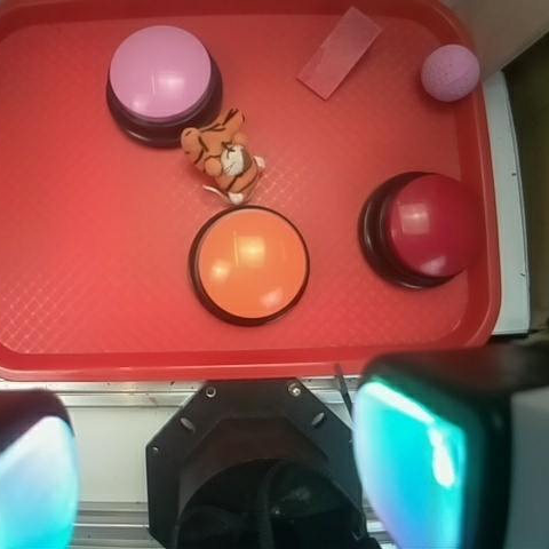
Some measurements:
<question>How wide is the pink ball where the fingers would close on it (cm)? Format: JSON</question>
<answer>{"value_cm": 4.0}</answer>
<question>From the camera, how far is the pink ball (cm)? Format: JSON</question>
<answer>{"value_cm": 25.9}</answer>
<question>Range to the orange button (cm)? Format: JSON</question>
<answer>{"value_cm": 24.3}</answer>
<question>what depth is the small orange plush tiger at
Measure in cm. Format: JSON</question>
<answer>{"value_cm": 25.4}</answer>
